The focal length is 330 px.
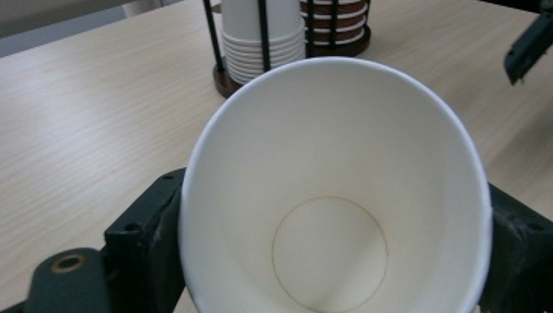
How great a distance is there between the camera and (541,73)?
1.022 ft

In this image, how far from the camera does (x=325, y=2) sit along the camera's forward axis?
0.322m

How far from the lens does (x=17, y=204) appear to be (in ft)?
0.781

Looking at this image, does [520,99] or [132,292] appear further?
[520,99]

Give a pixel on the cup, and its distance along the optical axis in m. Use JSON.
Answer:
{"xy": [331, 208], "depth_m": 0.132}

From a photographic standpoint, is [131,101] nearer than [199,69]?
Yes

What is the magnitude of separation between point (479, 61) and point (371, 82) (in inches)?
12.56

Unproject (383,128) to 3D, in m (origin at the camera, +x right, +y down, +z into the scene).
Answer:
(0.031, -0.008, 0.093)

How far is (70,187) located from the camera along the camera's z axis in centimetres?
24.7

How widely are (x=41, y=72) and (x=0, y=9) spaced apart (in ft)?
3.966

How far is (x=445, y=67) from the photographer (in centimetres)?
33.2

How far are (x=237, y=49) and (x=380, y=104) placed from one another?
22.1cm

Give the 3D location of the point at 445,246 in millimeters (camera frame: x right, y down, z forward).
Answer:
(42, 22, 79)

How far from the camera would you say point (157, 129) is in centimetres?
29.1

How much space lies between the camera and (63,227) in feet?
0.725

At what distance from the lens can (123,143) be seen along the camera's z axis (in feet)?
0.919

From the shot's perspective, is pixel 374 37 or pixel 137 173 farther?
pixel 374 37

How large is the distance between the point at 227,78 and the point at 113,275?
278 millimetres
